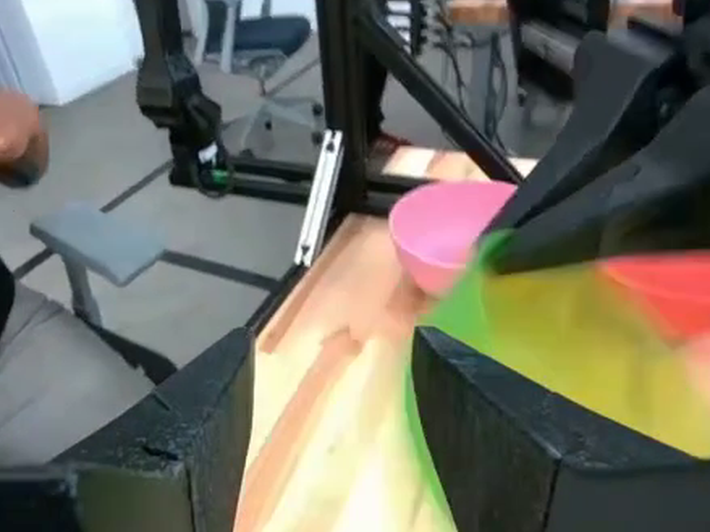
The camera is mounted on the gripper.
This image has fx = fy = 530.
how far is the spot at pixel (406,495) from the spot at pixel (26,338) in real life
Tell me briefly. Roughly 61.1 cm in a straight line.
how far is the spot at pixel (296,88) from the spot at pixel (327,89) in real life
Tell me briefly. Roughly 269.4 cm in a straight line.
how far is the spot at pixel (518,202) from the spot at pixel (429,262) in real life
Tell me briefly. Roughly 27.4 cm in a straight line.
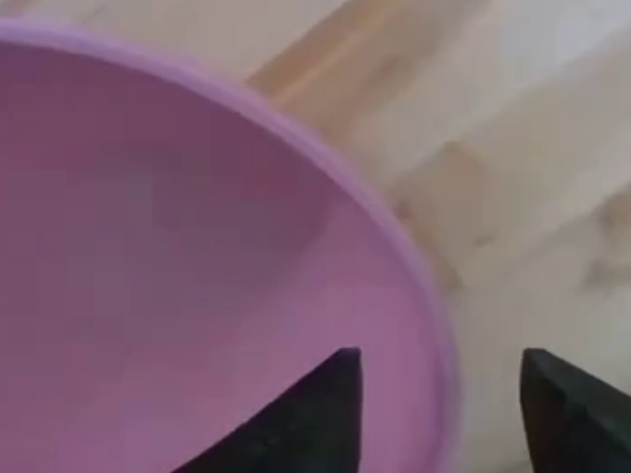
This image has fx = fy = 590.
how far is the spot at pixel (334,122) from the pink bowl at (77,283) in real life
Tell me briefly. Roughly 8.5 cm in a straight line.
how far is the spot at pixel (332,359) from the spot at pixel (162,51) in real life
Tell me briefly. Roughly 10.3 cm in a straight line.
how far is the spot at pixel (381,91) from the spot at pixel (477,198) in real life
Tell me briefly. Roughly 4.5 cm in a straight line.
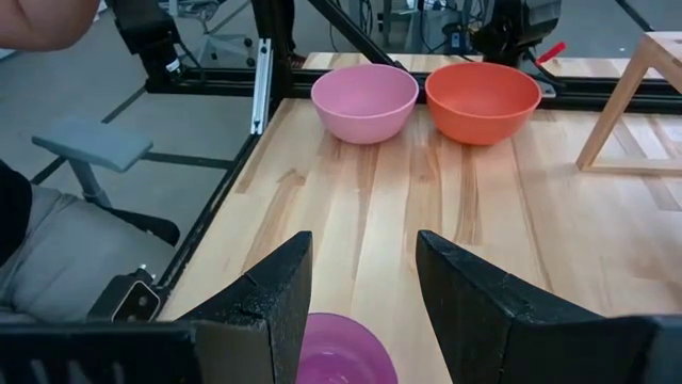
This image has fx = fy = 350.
how far is the spot at pixel (586,284) from the purple bowl at (336,352) in real life
Tell me briefly. Roughly 25.1 cm in a straight line.
how far is the spot at pixel (242,225) from the spot at pixel (452,202) in real life
Tell me briefly. Roughly 25.6 cm in a straight line.
how far is the spot at pixel (486,31) from the spot at pixel (590,17) in real life
Tell me briefly. Roughly 343.2 cm in a straight line.
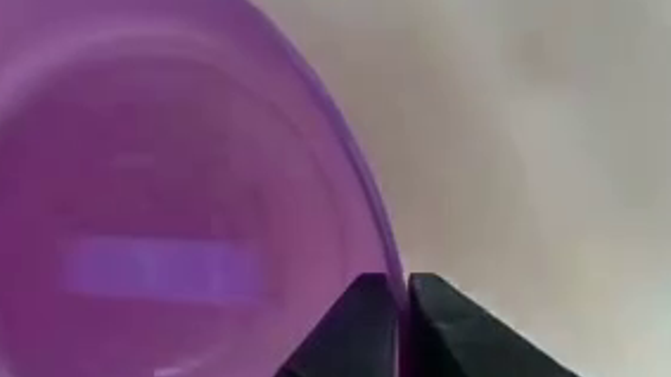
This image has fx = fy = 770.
how far is the spot at pixel (522,280) from the translucent purple bowl at (39,238) in real life
Tell me briefly. Roughly 9.4 cm in a straight line.
how far is the spot at pixel (207,20) from the spot at pixel (299,171) in real life
Tell me briefly. Roughly 3.1 cm in a straight line.
how far is the spot at pixel (114,361) from the spot at pixel (598,107) in real life
Tell me briefly. Roughly 10.5 cm in a straight line.
